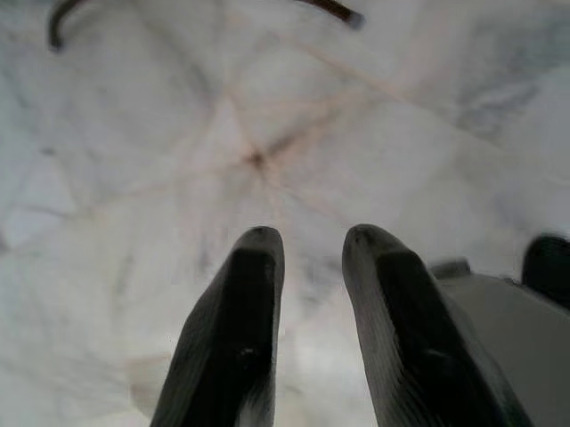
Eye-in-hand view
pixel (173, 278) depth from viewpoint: 72 cm
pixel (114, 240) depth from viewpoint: 79 cm
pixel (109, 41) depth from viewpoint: 83 cm
